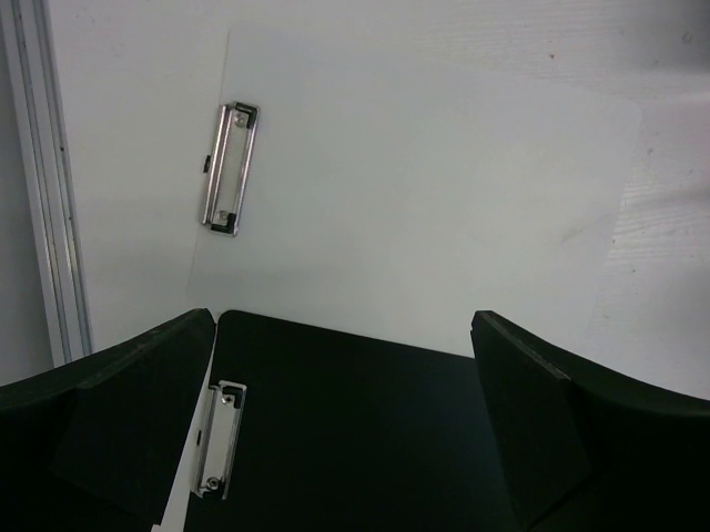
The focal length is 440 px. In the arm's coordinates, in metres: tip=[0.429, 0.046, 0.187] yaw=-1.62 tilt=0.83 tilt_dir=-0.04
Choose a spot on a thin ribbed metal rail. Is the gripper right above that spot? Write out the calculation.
Thin ribbed metal rail: at (56, 200)
Spot straight below the gripper: (354, 280)
Error right in the image ≈ -0.229 m
Error up in the image ≈ 0.063 m
Image right, in the arm's axes = (cos(yaw), sin(yaw)) = (cos(-1.62), sin(-1.62)) = (-0.049, -0.999)
Image up, in the arm's axes = (-sin(yaw), cos(yaw)) = (0.999, -0.049)
Move = error right * image right + error up * image up = -0.229 * (-0.049, -0.999) + 0.063 * (0.999, -0.049) = (0.074, 0.226) m
Target = tip + move = (0.429, 0.046) + (0.074, 0.226) = (0.503, 0.272) m
Length of the move = sqrt(0.074^2 + 0.226^2) = 0.238 m
Lined up (within 0.02 m)? 0.238 >= 0.02, so no
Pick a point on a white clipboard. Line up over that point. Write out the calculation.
White clipboard: at (444, 188)
Spot straight below the gripper: (354, 280)
Error right in the image ≈ 0.066 m
Error up in the image ≈ 0.068 m
Image right, in the arm's axes = (cos(yaw), sin(yaw)) = (cos(-1.62), sin(-1.62)) = (-0.049, -0.999)
Image up, in the arm's axes = (-sin(yaw), cos(yaw)) = (0.999, -0.049)
Move = error right * image right + error up * image up = 0.066 * (-0.049, -0.999) + 0.068 * (0.999, -0.049) = (0.065, -0.069) m
Target = tip + move = (0.429, 0.046) + (0.065, -0.069) = (0.494, -0.023) m
Length of the move = sqrt(0.065^2 + (-0.069)^2) = 0.095 m
Already lined up (within 0.02 m)? 0.095 >= 0.02, so no
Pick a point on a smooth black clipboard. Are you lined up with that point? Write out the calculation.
Smooth black clipboard: at (366, 443)
Spot straight below the gripper: (354, 280)
Error right in the image ≈ 0.008 m
Error up in the image ≈ -0.129 m
Image right, in the arm's axes = (cos(yaw), sin(yaw)) = (cos(-1.62), sin(-1.62)) = (-0.049, -0.999)
Image up, in the arm's axes = (-sin(yaw), cos(yaw)) = (0.999, -0.049)
Move = error right * image right + error up * image up = 0.008 * (-0.049, -0.999) + (-0.129) * (0.999, -0.049) = (-0.129, -0.002) m
Target = tip + move = (0.429, 0.046) + (-0.129, -0.002) = (0.300, 0.044) m
Length of the move = sqrt((-0.129)^2 + (-0.002)^2) = 0.129 m
Lined up (within 0.02 m)? 0.129 >= 0.02, so no
